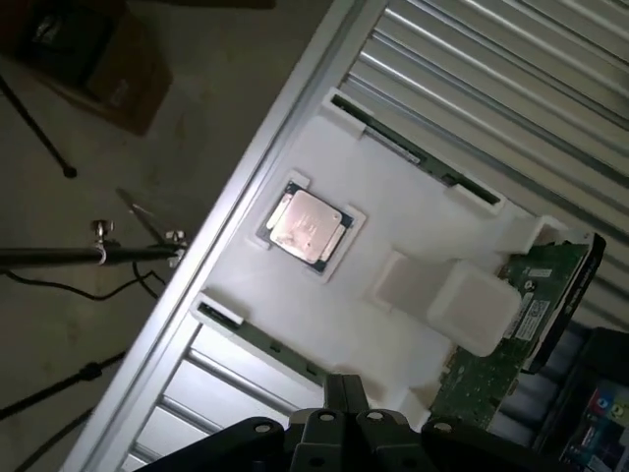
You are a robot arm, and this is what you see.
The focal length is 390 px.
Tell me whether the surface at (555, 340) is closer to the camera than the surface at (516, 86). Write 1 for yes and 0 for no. 1
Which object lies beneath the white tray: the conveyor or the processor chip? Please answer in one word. Conveyor
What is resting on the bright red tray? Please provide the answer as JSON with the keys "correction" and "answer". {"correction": "The tray is white, not red.", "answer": "A square silver processor chip and green circuit boards are resting on it."}
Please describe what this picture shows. The picture shows an overhead view of computer components held in a white tray on a surface of metal rollers, with a black gripper at the bottom edge and a floor with stands and cables to the left.
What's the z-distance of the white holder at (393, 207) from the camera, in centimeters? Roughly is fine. Approx. 29 cm
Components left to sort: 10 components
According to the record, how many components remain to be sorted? There are 10 components left to sort.
